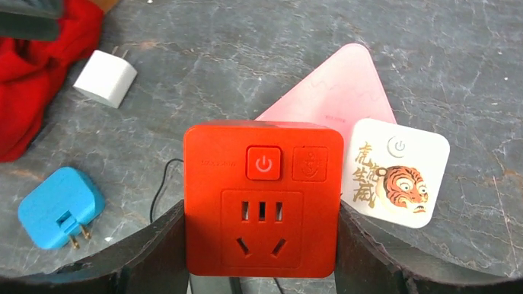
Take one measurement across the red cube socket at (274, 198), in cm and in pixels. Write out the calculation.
True span ≈ 5.8 cm
Endpoints: (184, 197), (339, 200)
Span in the image = √((339 − 184)² + (200 − 197)²) = 155 px
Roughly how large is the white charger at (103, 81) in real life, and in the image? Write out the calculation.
True span ≈ 4.6 cm
Endpoints: (94, 99), (117, 57)
Span in the image = √((117 − 94)² + (99 − 57)²) = 48 px
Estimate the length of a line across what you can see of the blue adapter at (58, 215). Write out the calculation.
True span ≈ 6.9 cm
Endpoints: (31, 238), (95, 186)
Span in the image = √((95 − 31)² + (238 − 186)²) = 82 px
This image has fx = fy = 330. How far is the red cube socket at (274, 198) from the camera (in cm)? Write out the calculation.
Depth = focal length × true span / span in the image = 330 × 5.8 / 155 = 12.3 cm
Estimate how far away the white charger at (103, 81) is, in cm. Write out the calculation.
Depth = focal length × true span / span in the image = 330 × 4.6 / 48 = 31.6 cm
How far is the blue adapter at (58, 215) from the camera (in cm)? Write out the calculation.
Depth = focal length × true span / span in the image = 330 × 6.9 / 82 = 27.8 cm
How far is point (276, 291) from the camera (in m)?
0.266
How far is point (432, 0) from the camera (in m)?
0.319
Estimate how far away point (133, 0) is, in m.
0.361
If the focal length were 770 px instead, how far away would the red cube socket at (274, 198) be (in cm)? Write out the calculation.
Depth = focal length × true span / span in the image = 770 × 5.8 / 155 = 28.8 cm
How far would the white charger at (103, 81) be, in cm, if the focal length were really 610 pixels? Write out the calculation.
Depth = focal length × true span / span in the image = 610 × 4.6 / 48 = 58.5 cm
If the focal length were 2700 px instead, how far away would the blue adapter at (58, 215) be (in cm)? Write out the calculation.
Depth = focal length × true span / span in the image = 2700 × 6.9 / 82 = 227.2 cm
